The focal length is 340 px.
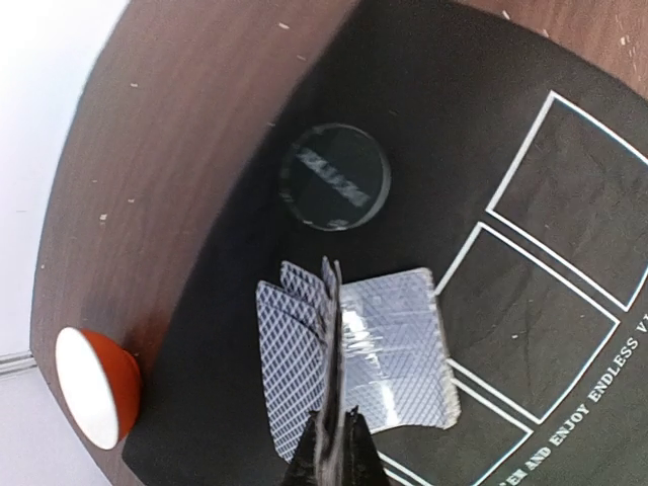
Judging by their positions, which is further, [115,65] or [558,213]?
[115,65]

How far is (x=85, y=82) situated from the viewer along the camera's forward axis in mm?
324

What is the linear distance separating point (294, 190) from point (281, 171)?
0.015m

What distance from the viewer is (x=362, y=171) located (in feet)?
0.592

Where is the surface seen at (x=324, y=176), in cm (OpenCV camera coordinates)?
(-0.5, -4.2, 18.7)

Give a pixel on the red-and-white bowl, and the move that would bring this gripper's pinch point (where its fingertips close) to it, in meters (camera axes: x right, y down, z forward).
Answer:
(96, 387), offset (-0.199, 0.060, 0.129)

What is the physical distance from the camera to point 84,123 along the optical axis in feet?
1.043

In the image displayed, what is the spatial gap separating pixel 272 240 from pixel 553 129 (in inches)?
6.71

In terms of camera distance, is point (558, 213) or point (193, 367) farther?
point (193, 367)

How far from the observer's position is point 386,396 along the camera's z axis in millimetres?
171

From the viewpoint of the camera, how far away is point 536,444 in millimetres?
150

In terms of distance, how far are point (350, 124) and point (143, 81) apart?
23.5 cm

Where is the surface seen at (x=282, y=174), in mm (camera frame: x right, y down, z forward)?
(-30, -46, 195)

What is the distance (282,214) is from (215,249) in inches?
2.34

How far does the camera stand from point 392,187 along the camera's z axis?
0.178 m

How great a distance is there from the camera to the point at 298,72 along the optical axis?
205mm

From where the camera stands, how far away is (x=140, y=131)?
268mm

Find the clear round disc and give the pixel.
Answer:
(334, 190)

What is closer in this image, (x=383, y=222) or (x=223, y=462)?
(x=383, y=222)
